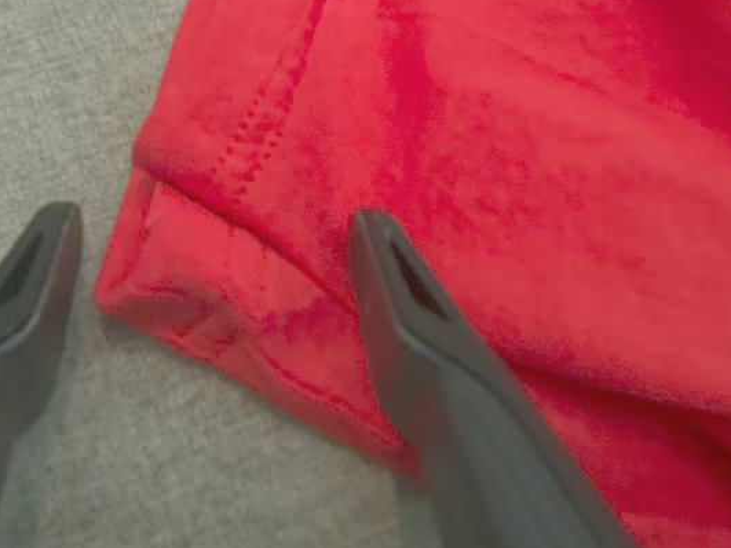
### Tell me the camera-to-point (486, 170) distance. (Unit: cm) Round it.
11 centimeters, roughly.

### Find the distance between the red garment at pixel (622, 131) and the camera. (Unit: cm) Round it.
Roughly 12 centimeters from the viewpoint.

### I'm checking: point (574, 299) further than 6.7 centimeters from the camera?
Yes.

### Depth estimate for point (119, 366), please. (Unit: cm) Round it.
The depth is 9 centimeters.

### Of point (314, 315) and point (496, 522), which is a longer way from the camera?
Point (314, 315) is deeper.

